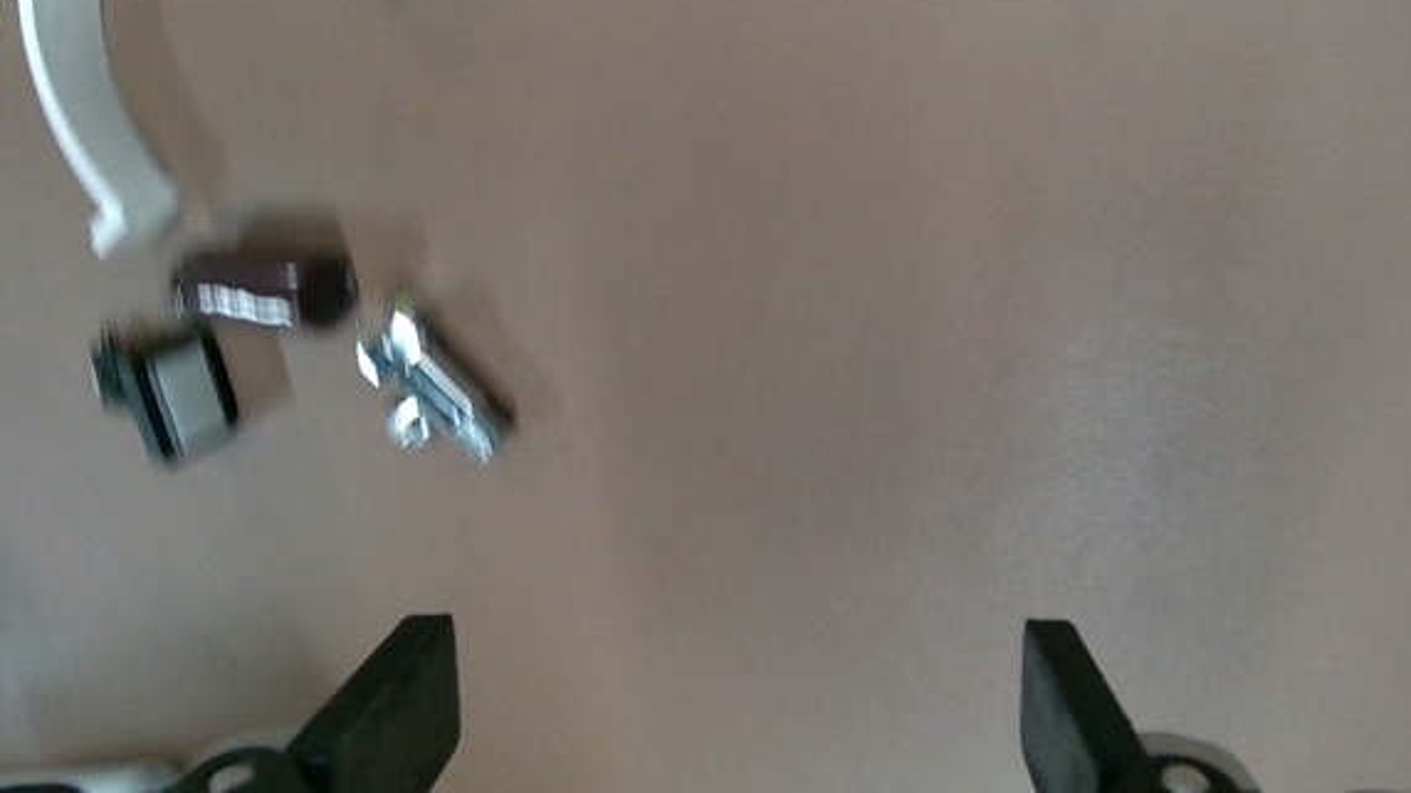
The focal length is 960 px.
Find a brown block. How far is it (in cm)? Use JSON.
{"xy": [260, 287], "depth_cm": 34.3}
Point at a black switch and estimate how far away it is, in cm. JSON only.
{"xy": [169, 394], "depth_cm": 38.7}
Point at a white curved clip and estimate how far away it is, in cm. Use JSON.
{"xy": [65, 3], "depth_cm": 33.7}
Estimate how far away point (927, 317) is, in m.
0.297
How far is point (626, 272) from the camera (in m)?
0.324
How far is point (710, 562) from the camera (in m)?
0.364
